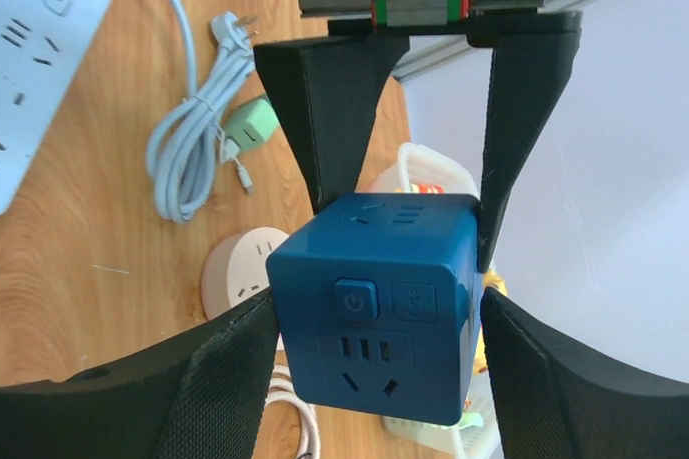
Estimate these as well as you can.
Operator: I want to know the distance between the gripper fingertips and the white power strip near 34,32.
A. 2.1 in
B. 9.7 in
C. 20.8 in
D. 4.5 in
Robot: B
